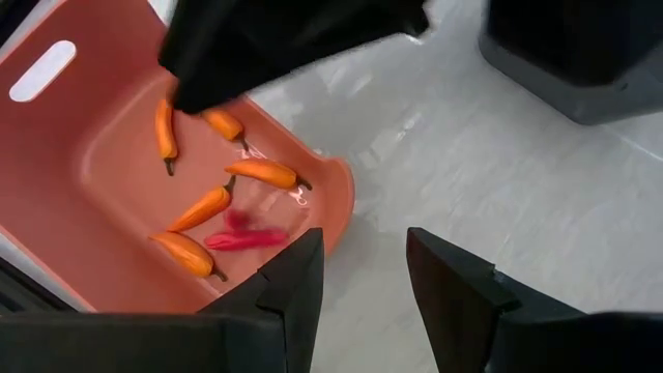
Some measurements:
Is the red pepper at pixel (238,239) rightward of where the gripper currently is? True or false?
false

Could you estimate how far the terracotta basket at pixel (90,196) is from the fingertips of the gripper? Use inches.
9.4 in from the fingertips.

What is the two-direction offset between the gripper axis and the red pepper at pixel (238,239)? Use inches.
It's 3.2 in left and 2.5 in down in the gripper's frame.

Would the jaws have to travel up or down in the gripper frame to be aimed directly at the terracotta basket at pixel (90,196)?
Go down.

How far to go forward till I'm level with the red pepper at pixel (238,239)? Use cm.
12.2 cm in the pointing direction.

